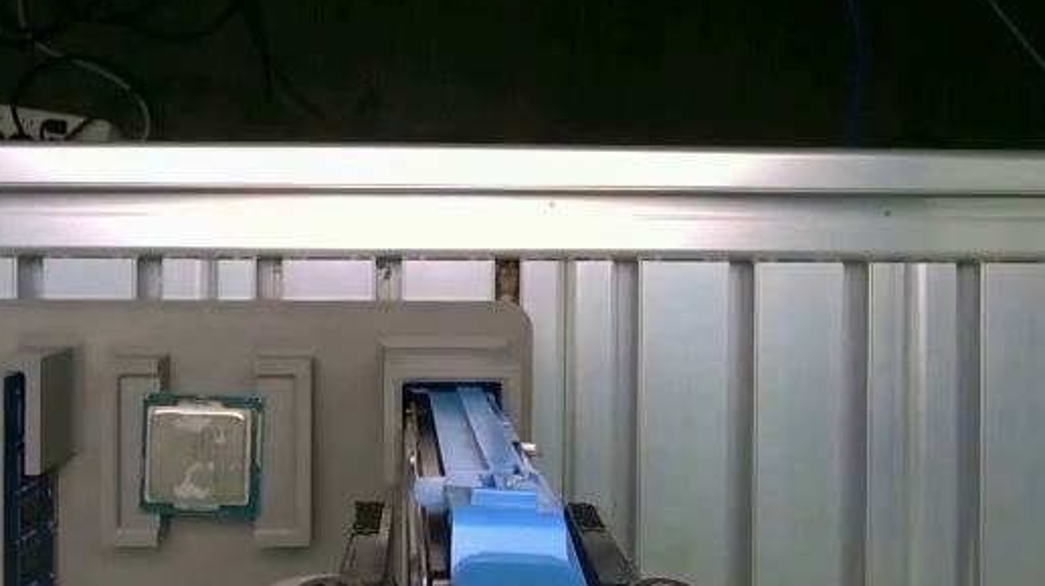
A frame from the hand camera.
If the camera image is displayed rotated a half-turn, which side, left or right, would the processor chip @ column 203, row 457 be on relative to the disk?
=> right
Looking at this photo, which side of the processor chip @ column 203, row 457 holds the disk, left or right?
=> right
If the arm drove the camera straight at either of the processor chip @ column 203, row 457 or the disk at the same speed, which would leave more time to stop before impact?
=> the processor chip
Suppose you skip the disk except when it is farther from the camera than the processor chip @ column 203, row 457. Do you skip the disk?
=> yes
